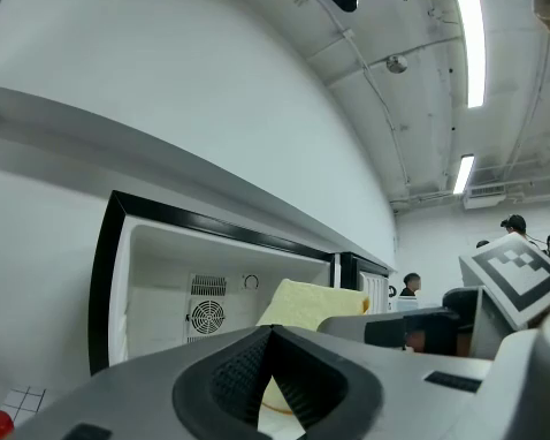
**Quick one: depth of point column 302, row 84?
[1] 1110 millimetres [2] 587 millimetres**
[1]

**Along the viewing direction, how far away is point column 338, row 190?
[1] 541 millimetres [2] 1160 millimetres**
[2]

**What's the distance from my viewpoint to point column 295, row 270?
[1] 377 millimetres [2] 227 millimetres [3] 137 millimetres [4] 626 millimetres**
[1]

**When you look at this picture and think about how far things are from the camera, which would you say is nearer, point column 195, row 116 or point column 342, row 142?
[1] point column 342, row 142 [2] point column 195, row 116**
[2]

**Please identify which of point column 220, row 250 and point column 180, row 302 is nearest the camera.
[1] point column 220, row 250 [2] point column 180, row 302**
[1]

